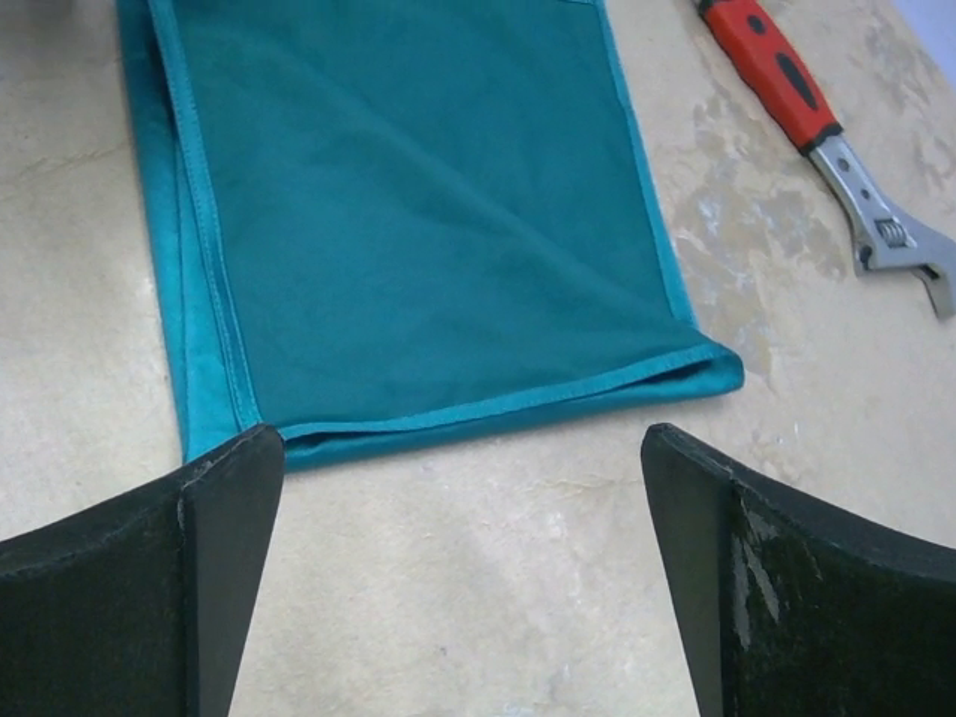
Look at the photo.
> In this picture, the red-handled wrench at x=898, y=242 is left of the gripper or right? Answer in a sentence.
To bring the tool in line with the red-handled wrench at x=898, y=242, nudge it right.
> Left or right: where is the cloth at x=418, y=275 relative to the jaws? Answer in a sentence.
In this image, the cloth at x=418, y=275 sits on the gripper's left.
